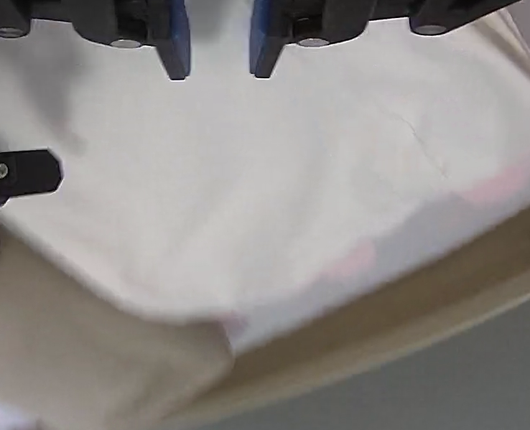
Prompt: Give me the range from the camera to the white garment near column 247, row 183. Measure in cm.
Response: 26.1

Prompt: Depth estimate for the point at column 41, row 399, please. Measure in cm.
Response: 54.5

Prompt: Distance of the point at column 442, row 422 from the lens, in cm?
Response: 115.3

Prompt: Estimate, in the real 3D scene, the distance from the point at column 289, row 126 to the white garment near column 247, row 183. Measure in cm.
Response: 4.1

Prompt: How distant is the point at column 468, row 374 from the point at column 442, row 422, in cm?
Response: 12.8

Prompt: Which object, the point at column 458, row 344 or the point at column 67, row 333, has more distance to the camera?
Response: point at column 458, row 344

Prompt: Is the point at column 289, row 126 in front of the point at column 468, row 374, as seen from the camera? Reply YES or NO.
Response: YES.

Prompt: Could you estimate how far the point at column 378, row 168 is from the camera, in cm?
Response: 25.8

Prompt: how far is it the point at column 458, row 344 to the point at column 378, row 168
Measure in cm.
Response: 114.1

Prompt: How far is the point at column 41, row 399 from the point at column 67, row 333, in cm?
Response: 13.9

